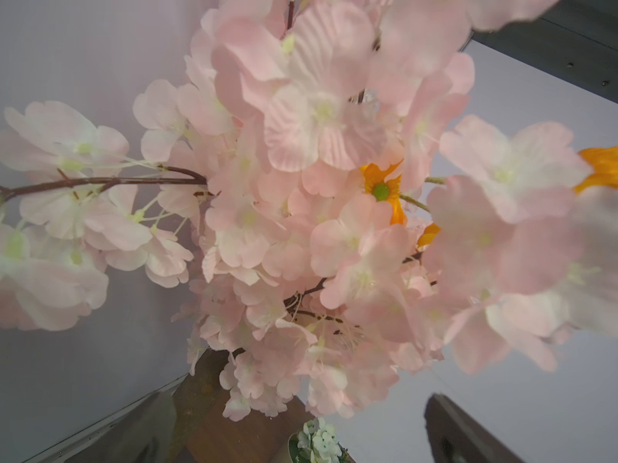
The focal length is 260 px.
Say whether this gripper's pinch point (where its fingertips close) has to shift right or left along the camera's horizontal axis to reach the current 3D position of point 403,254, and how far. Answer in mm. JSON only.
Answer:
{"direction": "right", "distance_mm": 42}

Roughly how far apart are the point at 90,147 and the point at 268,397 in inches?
8.81

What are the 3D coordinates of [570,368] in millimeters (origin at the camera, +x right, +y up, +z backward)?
(540, -265, -544)

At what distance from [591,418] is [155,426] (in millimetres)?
822

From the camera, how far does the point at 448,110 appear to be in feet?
0.352

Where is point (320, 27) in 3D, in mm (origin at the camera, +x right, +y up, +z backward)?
(3, 55, -80)

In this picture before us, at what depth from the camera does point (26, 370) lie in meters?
0.249

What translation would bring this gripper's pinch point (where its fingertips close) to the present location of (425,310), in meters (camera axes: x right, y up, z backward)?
(0.050, 0.028, -0.010)

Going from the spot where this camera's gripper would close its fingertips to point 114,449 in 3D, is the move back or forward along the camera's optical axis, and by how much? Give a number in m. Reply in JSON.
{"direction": "back", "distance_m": 0.030}

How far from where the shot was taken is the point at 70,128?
113mm

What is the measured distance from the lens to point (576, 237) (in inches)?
3.08

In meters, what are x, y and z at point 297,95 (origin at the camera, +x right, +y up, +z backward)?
(-0.004, 0.040, -0.085)

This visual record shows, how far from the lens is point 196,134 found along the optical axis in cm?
12.9

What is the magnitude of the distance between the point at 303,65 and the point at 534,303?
3.92 inches

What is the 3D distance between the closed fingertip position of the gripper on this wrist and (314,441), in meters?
0.430

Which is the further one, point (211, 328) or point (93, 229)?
point (211, 328)

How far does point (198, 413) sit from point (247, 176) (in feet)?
1.016

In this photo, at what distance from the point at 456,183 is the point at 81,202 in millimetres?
144

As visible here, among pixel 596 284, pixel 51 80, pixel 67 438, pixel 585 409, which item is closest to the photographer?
pixel 596 284

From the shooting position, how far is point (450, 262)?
9.5 cm

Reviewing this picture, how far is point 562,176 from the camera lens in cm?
8.4

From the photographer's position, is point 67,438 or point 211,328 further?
point 67,438

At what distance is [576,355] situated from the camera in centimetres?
54.1

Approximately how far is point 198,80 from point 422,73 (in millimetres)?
90

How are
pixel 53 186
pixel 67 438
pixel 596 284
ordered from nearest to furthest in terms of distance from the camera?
1. pixel 596 284
2. pixel 53 186
3. pixel 67 438

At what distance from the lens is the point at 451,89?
4.12 inches

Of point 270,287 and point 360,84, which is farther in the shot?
point 270,287
